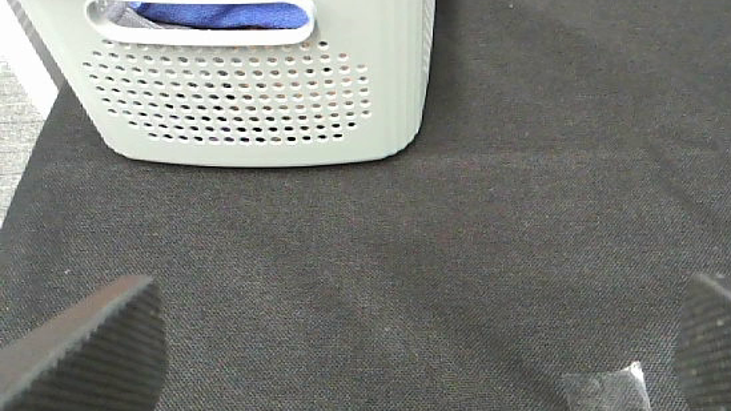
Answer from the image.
The grey basket at (266, 100): left or right of the hand?
I'm going with left.
How much more forward travel do the fingers need to be level with the grey basket at (266, 100)?
30.6 cm along the approach axis.
